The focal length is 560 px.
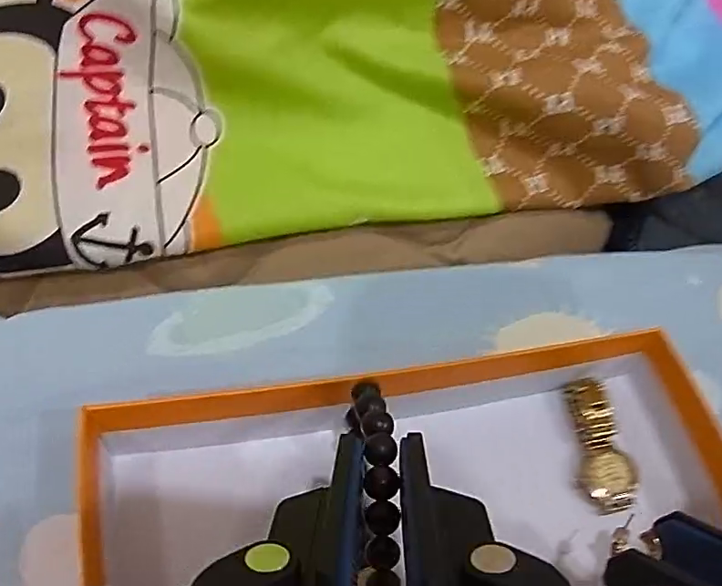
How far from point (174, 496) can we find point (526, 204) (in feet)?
0.797

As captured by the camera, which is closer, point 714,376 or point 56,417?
point 56,417

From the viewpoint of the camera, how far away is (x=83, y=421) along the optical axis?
141 millimetres

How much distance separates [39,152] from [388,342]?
169 mm

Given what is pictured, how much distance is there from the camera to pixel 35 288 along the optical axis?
22.8cm

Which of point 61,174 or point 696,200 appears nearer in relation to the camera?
point 61,174

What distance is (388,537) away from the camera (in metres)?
0.112

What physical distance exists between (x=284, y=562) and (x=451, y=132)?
26.4 cm

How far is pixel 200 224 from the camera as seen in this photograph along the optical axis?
246mm

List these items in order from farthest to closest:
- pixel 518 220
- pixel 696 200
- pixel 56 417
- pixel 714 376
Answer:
pixel 696 200 → pixel 518 220 → pixel 714 376 → pixel 56 417

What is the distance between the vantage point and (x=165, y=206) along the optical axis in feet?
0.790

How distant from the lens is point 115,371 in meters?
0.184

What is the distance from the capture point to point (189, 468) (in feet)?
0.543

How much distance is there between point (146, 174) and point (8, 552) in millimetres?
169

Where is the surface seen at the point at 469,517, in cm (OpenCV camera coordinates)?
(1.9, 3.9, 9.2)

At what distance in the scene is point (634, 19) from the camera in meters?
0.308

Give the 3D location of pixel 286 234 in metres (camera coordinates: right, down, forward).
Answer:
(-0.036, -0.028, 0.268)

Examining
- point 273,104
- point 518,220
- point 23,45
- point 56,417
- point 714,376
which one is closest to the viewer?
point 56,417

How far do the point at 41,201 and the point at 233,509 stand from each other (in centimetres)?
15.4

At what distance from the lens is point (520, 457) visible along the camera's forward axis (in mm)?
185

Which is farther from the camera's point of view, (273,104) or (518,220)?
(518,220)

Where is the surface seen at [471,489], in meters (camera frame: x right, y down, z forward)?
(0.036, 0.065, 0.176)

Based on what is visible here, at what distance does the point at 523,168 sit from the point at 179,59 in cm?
19.7
